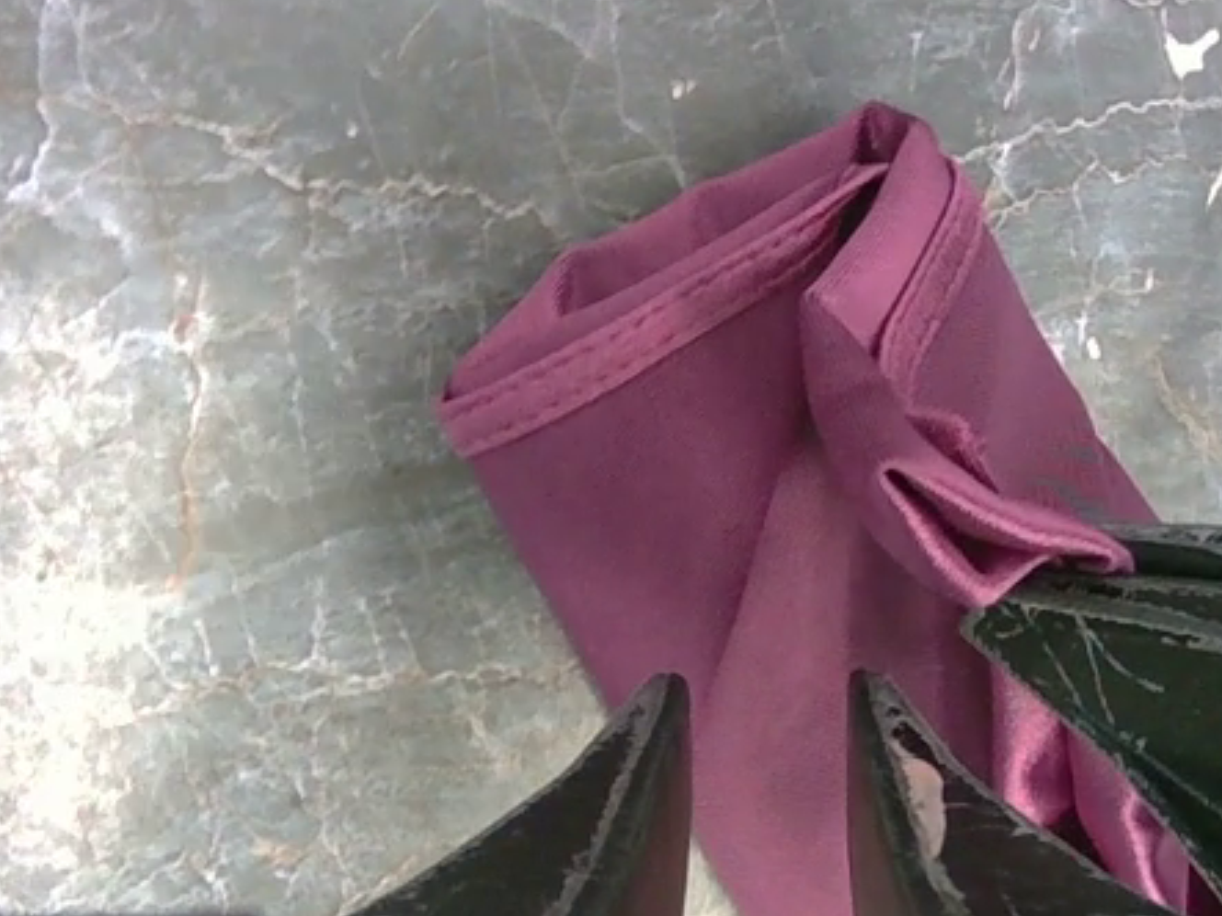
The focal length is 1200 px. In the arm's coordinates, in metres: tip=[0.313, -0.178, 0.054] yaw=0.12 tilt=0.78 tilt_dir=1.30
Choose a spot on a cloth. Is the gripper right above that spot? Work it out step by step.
Cloth: at (765, 412)
Where the gripper would land: (686, 642)
Gap right in the image ≈ 0.010 m
Gap up in the image ≈ 0.035 m
Image right, in the arm's axes = (cos(yaw), sin(yaw)) = (cos(0.12), sin(0.12)) = (0.993, 0.120)
Image up, in the arm's axes = (-sin(yaw), cos(yaw)) = (-0.120, 0.993)
Move = gap right * image right + gap up * image up = 0.010 * (0.993, 0.120) + 0.035 * (-0.120, 0.993) = (0.006, 0.036) m
Goal = tip + move = (0.313, -0.178) + (0.006, 0.036) = (0.319, -0.142) m
Length of the move = sqrt(0.006^2 + 0.036^2) = 0.036 m
Lined up (within 0.02 m)? 0.036 >= 0.02, so no
